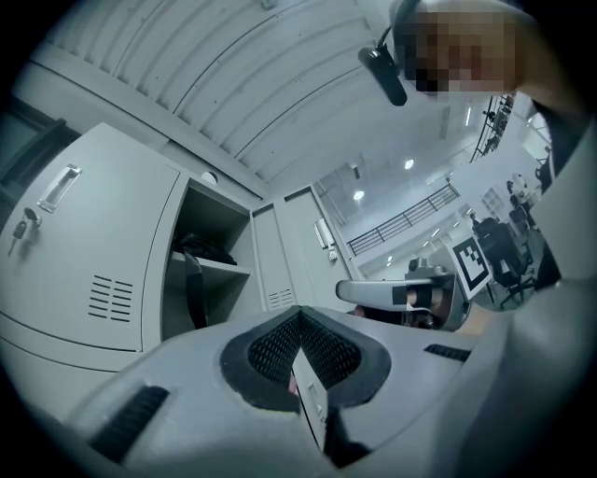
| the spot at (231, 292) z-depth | 46.5 centimeters |
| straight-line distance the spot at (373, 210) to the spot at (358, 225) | 88.6 centimeters |
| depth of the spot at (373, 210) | 534.6 centimeters |
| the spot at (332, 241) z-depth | 38.0 centimeters |
